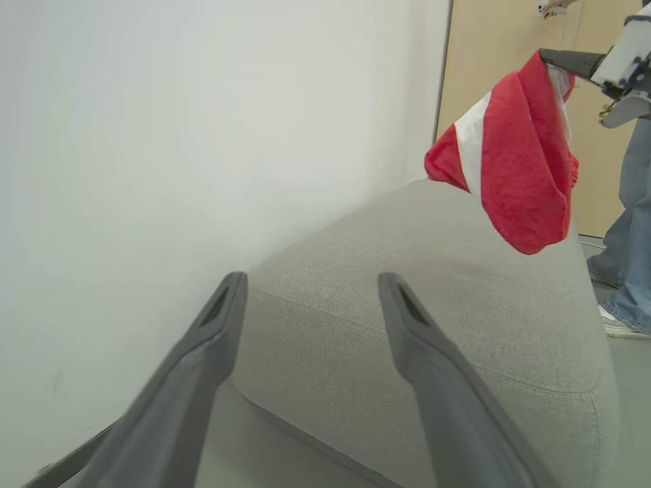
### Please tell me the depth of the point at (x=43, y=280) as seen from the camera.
about 49 cm

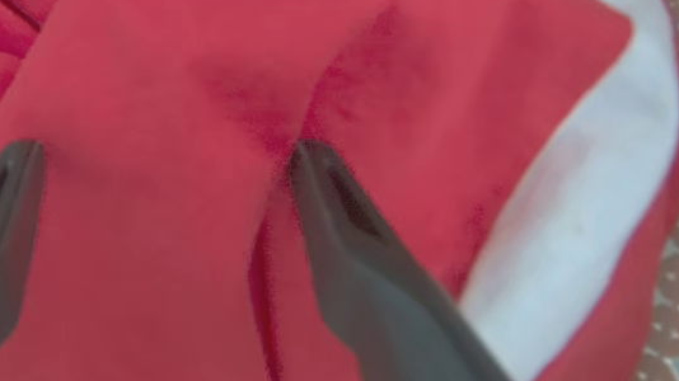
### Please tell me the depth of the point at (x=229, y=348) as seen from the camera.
about 12 cm

